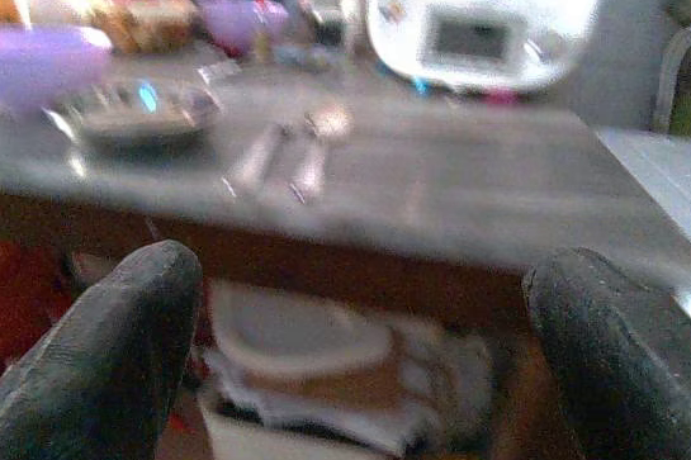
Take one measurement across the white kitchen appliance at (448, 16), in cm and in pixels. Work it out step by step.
True size ≈ 27.6 cm
Endpoints: (368, 16), (595, 16)
Apparent size = 595 − 368 = 227 px
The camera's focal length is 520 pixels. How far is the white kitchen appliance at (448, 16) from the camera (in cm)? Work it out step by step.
Distance from the camera = focal length × true size / apparent size = 520 × 27.6 / 227 = 63.2 cm
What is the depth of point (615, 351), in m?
0.07
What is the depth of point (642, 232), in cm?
33.8
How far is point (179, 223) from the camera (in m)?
0.36
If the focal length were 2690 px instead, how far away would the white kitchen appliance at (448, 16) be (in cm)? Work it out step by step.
Distance from the camera = focal length × true size / apparent size = 2690 × 27.6 / 227 = 327.1 cm
